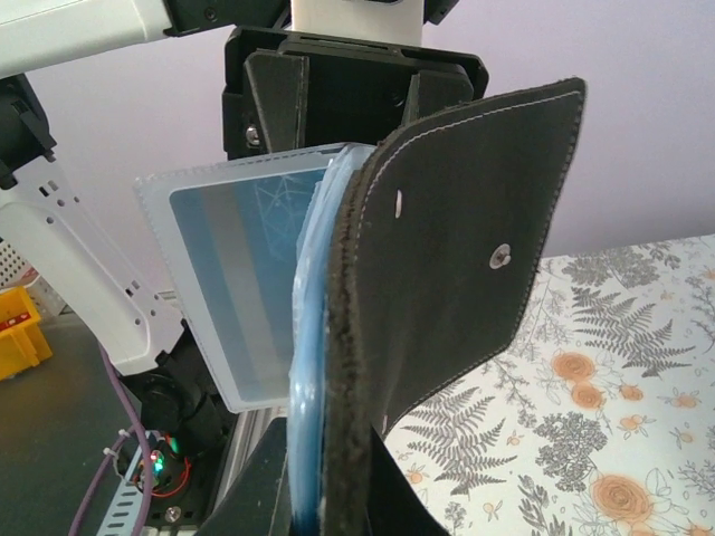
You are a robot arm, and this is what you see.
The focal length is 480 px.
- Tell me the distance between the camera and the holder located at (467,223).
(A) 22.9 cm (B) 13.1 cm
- (B) 13.1 cm
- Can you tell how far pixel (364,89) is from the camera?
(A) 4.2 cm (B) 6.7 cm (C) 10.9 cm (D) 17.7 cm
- (D) 17.7 cm
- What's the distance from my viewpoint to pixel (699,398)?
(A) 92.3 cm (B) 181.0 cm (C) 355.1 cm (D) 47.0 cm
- (D) 47.0 cm
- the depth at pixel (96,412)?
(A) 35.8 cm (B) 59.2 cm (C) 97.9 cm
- (B) 59.2 cm
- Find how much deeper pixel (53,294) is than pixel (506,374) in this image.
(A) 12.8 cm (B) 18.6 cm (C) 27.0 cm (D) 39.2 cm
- (C) 27.0 cm
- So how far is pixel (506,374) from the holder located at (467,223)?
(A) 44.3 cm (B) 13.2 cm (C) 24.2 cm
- (A) 44.3 cm
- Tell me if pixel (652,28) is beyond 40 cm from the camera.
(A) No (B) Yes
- (B) Yes
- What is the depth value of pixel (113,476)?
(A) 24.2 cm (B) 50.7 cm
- (B) 50.7 cm
